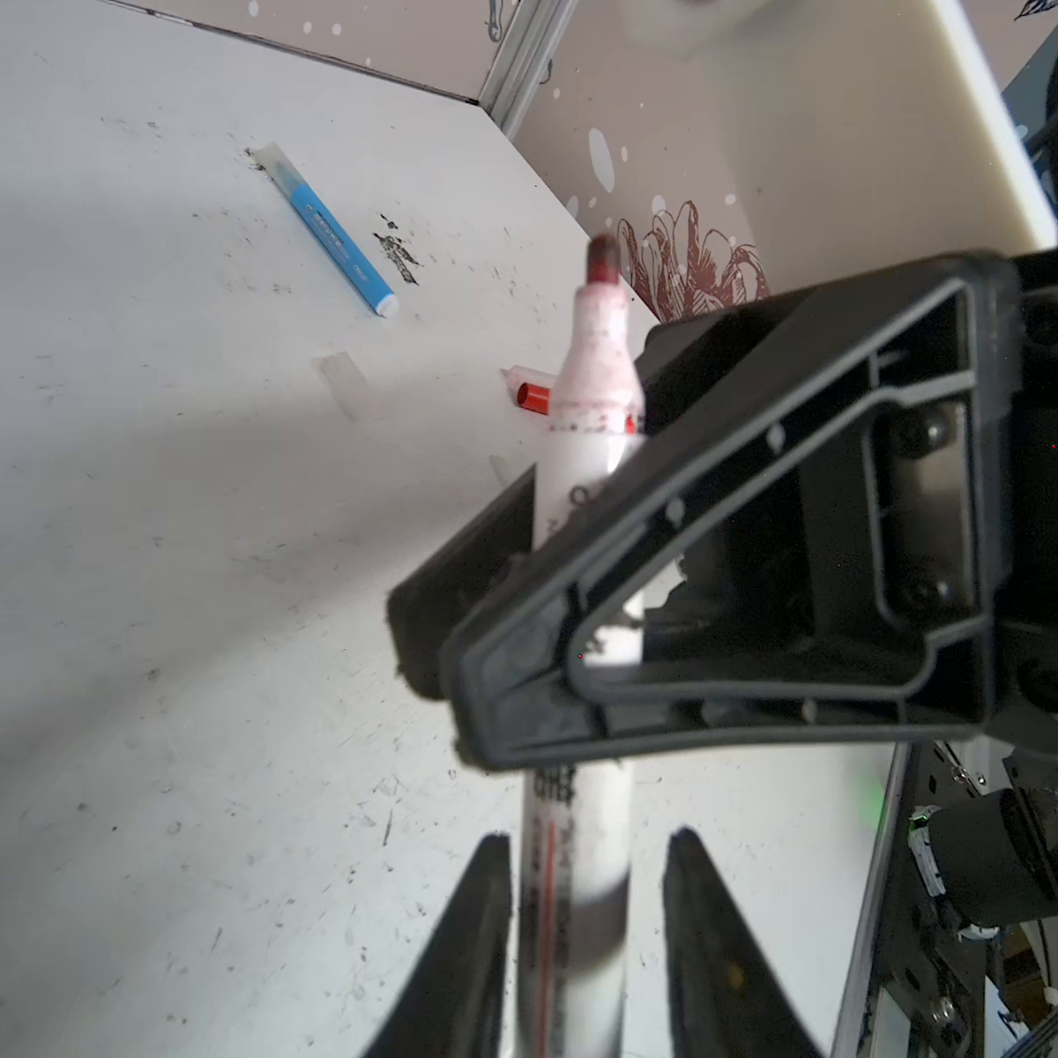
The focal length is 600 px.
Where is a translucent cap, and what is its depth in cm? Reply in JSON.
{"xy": [344, 380], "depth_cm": 32.7}
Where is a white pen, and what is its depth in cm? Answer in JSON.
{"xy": [586, 367], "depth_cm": 8.5}
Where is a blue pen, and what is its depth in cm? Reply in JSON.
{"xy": [331, 230], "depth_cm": 37.4}
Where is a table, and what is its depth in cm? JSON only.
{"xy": [63, 549], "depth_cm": 20.9}
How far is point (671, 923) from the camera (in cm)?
8.1
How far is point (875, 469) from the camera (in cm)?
8.7
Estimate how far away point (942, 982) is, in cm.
32.1
